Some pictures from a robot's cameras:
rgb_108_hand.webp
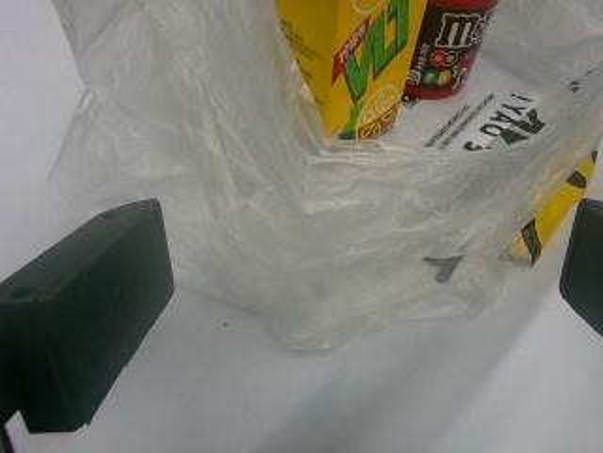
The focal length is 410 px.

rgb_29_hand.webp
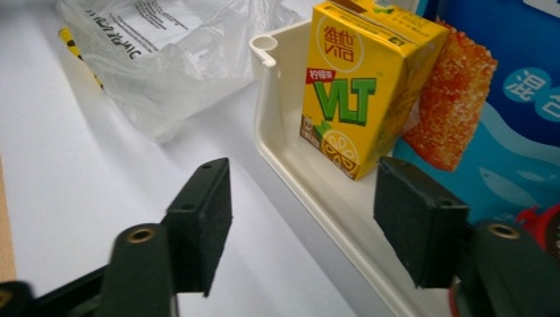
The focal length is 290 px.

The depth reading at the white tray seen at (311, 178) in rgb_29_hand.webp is 219mm.
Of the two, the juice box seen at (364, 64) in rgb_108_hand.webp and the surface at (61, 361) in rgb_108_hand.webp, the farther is the juice box seen at (364, 64) in rgb_108_hand.webp.
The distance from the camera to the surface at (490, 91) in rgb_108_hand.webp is 260mm.
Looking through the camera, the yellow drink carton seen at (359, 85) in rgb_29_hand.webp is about 167mm away.
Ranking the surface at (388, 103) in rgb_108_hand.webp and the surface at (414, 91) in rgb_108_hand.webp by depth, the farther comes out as the surface at (414, 91) in rgb_108_hand.webp.
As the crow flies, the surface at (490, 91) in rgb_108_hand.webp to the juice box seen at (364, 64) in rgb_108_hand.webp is 129mm.
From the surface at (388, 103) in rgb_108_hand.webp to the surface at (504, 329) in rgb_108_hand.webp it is 126mm.
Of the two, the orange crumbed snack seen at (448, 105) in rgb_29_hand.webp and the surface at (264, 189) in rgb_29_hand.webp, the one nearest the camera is the orange crumbed snack seen at (448, 105) in rgb_29_hand.webp.
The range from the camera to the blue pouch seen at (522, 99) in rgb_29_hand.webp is 132mm.
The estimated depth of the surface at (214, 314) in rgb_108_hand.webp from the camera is 162mm.
